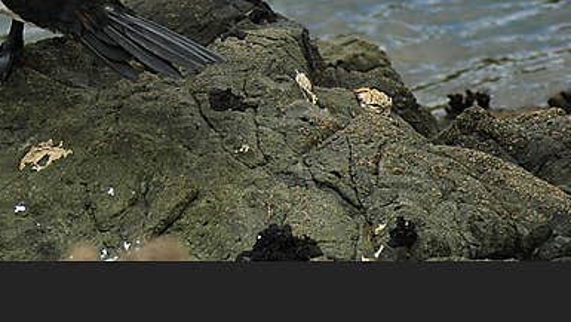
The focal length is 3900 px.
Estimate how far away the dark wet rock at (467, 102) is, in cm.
1651.6
